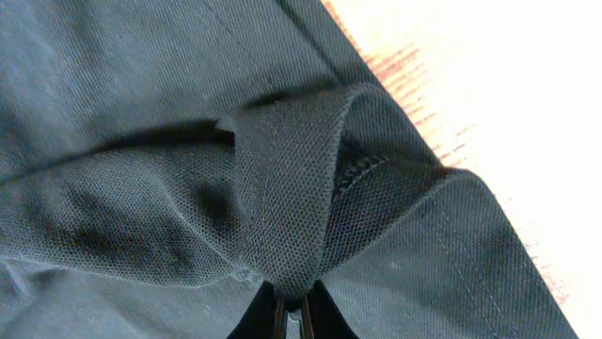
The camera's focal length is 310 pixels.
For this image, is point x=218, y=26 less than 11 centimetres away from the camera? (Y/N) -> Y
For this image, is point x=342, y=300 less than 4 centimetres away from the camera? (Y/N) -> N
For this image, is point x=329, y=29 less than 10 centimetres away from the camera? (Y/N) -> Y
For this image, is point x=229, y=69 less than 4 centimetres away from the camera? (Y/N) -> N
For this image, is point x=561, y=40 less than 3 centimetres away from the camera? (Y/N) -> N
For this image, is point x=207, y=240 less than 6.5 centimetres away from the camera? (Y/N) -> N
